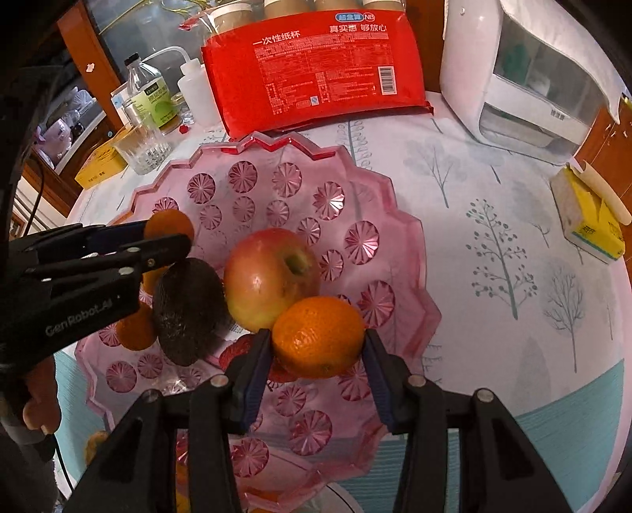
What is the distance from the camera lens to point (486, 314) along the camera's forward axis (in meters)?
0.165

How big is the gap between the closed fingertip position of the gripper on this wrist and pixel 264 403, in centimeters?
6.5

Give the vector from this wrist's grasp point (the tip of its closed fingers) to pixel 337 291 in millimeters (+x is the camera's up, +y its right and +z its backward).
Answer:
(23, 13, -35)

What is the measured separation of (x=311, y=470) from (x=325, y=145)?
30.7 cm

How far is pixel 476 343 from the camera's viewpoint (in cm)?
15.7

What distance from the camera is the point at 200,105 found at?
29.3 cm

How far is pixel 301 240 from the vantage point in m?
0.152

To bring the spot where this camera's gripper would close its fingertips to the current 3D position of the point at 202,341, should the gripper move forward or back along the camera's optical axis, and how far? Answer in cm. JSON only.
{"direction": "forward", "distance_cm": 2.5}

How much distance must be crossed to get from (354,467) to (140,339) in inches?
6.55

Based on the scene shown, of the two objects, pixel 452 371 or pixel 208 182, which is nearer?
pixel 452 371

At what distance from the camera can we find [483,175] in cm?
22.5

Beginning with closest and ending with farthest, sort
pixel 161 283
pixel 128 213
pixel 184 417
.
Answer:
pixel 184 417 < pixel 161 283 < pixel 128 213

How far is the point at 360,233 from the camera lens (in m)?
0.158

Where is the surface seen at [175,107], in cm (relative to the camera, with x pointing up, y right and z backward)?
(30.7, -26.5, -31.3)

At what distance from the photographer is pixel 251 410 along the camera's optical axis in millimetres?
72

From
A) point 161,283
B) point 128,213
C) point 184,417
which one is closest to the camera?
point 184,417

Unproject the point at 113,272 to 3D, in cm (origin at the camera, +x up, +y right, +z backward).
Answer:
(0.0, -8.7, -7.6)

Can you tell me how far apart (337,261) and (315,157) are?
0.081 meters

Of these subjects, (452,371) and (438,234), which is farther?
(438,234)

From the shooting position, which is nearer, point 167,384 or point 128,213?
point 167,384

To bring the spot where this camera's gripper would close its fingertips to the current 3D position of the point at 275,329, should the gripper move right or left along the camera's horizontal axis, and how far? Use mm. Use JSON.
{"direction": "left", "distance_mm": 21}

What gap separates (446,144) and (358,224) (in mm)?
214

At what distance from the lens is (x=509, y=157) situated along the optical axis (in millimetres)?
235

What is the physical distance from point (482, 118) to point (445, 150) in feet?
0.259

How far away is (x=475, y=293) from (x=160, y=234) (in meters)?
0.252

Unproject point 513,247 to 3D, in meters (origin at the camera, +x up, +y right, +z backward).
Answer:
(0.024, 0.200, -0.185)

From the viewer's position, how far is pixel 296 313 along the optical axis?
4.37 inches
